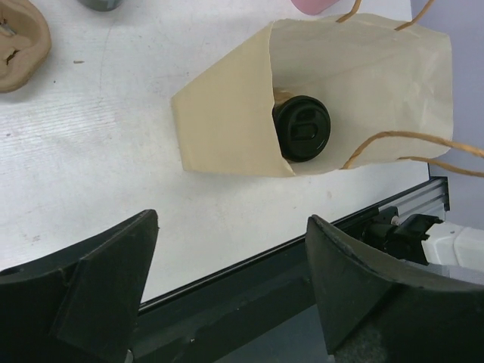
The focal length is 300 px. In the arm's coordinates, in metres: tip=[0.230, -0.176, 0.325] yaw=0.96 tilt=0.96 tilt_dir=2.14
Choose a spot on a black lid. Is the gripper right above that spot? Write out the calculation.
Black lid: pixel (301, 119)
Where the gripper would land: (136, 191)
Error right in the picture ≈ 0.187 m
Error up in the picture ≈ 0.097 m
Picture right, in the arm's axes = (cos(yaw), sin(yaw)) = (cos(0.96), sin(0.96)) = (0.574, 0.819)
Picture up, in the arm's axes = (-sin(yaw), cos(yaw)) = (-0.819, 0.574)
Move = error right · picture right + error up · picture up = 0.187 · (0.574, 0.819) + 0.097 · (-0.819, 0.574) = (0.028, 0.209) m
New position = tip + move = (0.230, -0.176) + (0.028, 0.209) = (0.258, 0.033) m
Length of the move = √(0.028² + 0.209²) = 0.211 m
Lined up (within 0.02 m)? 0.211 ≥ 0.02, so no
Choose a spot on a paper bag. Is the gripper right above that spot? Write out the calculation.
Paper bag: pixel (380, 79)
Where the gripper would land: (136, 191)
Error right in the picture ≈ 0.252 m
Error up in the picture ≈ 0.140 m
Picture right, in the arm's axes = (cos(yaw), sin(yaw)) = (cos(0.96), sin(0.96)) = (0.574, 0.819)
Picture up, in the arm's axes = (-sin(yaw), cos(yaw)) = (-0.819, 0.574)
Move = error right · picture right + error up · picture up = 0.252 · (0.574, 0.819) + 0.140 · (-0.819, 0.574) = (0.030, 0.287) m
New position = tip + move = (0.230, -0.176) + (0.030, 0.287) = (0.260, 0.111) m
Length of the move = √(0.030² + 0.287²) = 0.289 m
Lined up (within 0.02 m)? 0.289 ≥ 0.02, so no
